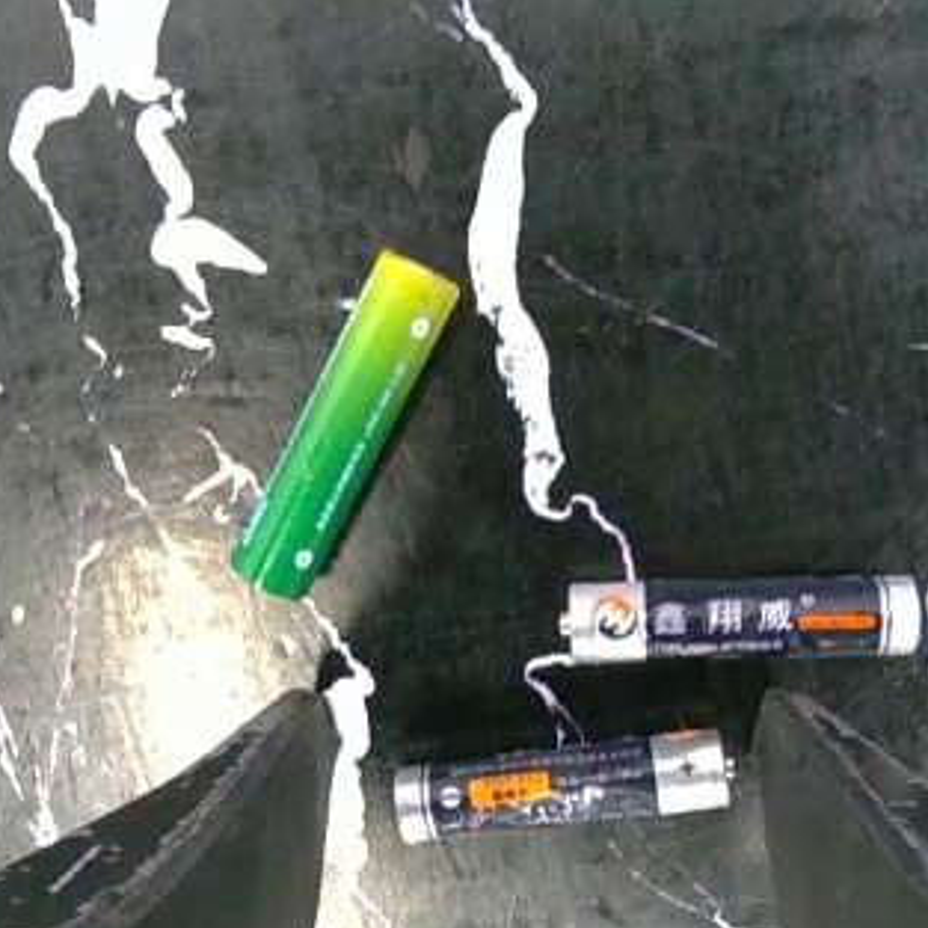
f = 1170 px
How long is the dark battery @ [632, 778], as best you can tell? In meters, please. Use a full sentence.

At its longest, the dark battery @ [632, 778] measures roughly 0.044m.

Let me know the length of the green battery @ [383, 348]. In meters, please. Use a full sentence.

The overall length of the green battery @ [383, 348] works out to 0.042m.

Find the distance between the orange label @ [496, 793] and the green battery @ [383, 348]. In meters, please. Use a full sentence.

The distance of the orange label @ [496, 793] from the green battery @ [383, 348] is about 0.057m.

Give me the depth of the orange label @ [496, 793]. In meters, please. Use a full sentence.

The orange label @ [496, 793] is at a depth of 0.149m.

